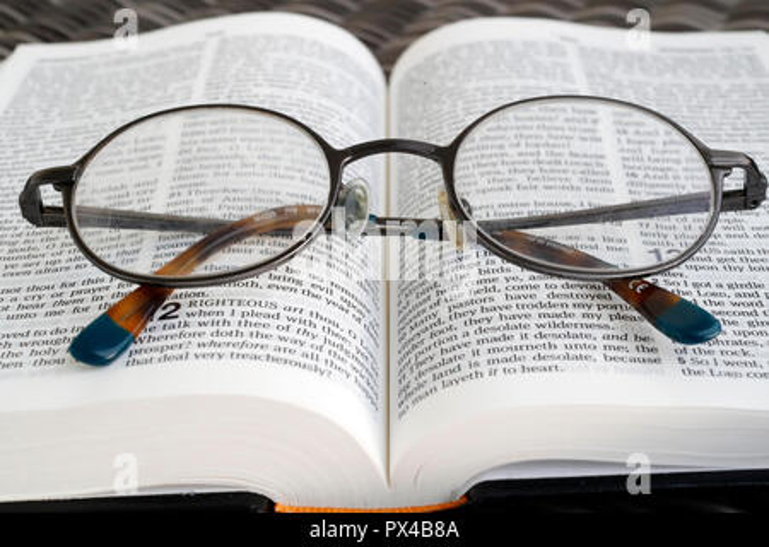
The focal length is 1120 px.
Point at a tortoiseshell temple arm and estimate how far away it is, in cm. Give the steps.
Position in the image: (152, 298)
Endpoints: (72, 356), (316, 205)
Size in the image = √((316 - 72)² + (356 - 205)²) = 287 px
True size ≈ 5.0 cm
Distance = focal length × true size / size in the image = 1120 × 5.0 / 287 = 19.5 cm
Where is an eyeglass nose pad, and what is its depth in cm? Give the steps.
Position in the image: (354, 205)
Endpoints: (356, 178), (358, 235)
Size in the image = √((358 - 356)² + (235 - 178)²) = 57 px
True size ≈ 1.1 cm
Distance = focal length × true size / size in the image = 1120 × 1.1 / 57 = 21.6 cm
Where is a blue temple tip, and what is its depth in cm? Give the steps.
Position in the image: (101, 342)
Endpoints: (70, 354), (129, 332)
Size in the image = √((129 - 70)² + (354 - 332)²) = 63 px
True size ≈ 1.0 cm
Distance = focal length × true size / size in the image = 1120 × 1.0 / 63 = 17.8 cm
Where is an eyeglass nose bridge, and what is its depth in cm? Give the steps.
Position in the image: (393, 149)
Endpoints: (339, 151), (446, 149)
Size in the image = √((446 - 339)² + (151 - 149)²) = 107 px
True size ≈ 2.1 cm
Distance = focal length × true size / size in the image = 1120 × 2.1 / 107 = 22.0 cm
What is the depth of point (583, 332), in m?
0.20
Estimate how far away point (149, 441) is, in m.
0.19
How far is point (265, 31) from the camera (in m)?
0.26
